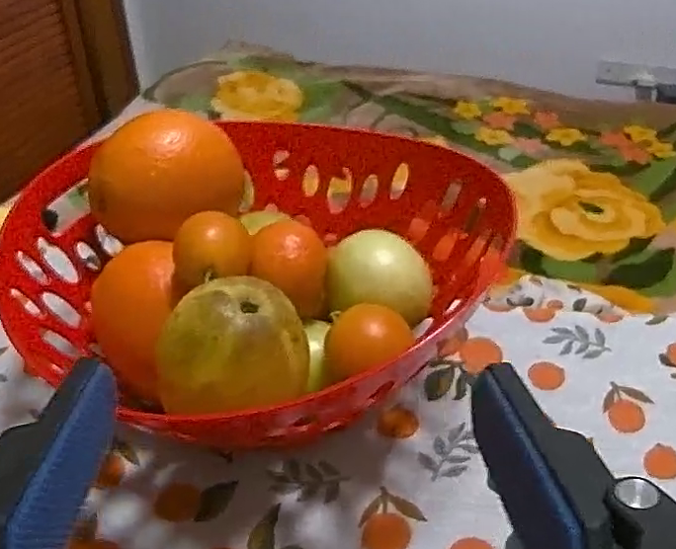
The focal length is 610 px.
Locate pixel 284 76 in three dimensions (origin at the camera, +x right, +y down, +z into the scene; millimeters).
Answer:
(-119, -445, 1317)

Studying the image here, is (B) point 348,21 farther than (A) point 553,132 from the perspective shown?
Yes

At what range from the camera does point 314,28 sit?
211.2 cm

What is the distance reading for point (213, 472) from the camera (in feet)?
0.90

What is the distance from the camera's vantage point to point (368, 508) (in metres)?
0.26

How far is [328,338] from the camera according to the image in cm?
25.2

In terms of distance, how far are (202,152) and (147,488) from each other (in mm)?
169

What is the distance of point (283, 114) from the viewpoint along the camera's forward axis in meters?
1.26

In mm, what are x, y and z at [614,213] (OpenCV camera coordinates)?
(445, -88, 905)

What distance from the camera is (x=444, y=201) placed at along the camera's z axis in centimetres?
32.6

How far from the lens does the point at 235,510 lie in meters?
0.26

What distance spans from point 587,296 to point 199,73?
101.1 cm

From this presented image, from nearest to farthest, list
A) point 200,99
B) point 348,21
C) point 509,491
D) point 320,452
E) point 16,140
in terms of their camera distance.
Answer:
point 509,491 → point 320,452 → point 16,140 → point 200,99 → point 348,21

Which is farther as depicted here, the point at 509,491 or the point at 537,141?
the point at 537,141

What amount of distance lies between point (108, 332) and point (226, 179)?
10.1 centimetres

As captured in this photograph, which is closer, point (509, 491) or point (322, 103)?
point (509, 491)

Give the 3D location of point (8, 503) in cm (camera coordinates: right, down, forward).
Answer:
(-4.5, 3.3, 7.2)

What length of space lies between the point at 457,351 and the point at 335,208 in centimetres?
12.2

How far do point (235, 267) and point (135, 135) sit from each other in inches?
3.97

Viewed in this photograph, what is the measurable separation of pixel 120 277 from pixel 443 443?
0.17m

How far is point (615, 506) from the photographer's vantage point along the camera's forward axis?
0.07 meters

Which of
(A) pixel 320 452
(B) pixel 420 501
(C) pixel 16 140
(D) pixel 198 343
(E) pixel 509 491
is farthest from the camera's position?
(C) pixel 16 140

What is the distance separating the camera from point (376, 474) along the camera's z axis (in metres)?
0.27
